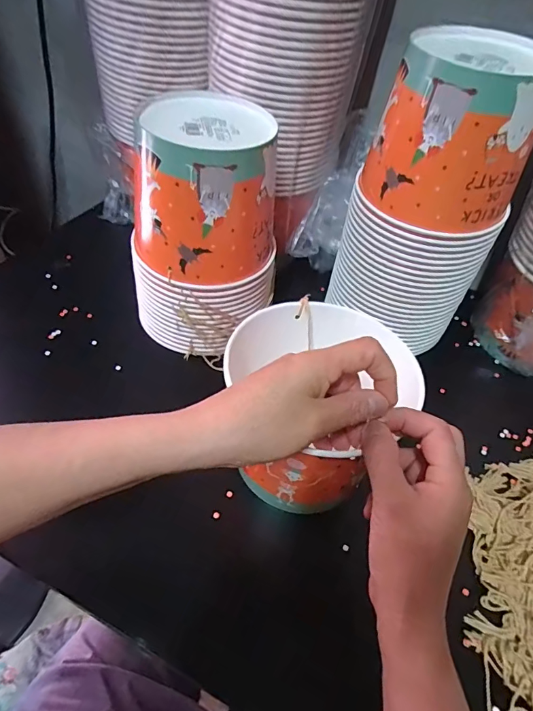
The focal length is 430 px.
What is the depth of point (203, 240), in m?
0.40
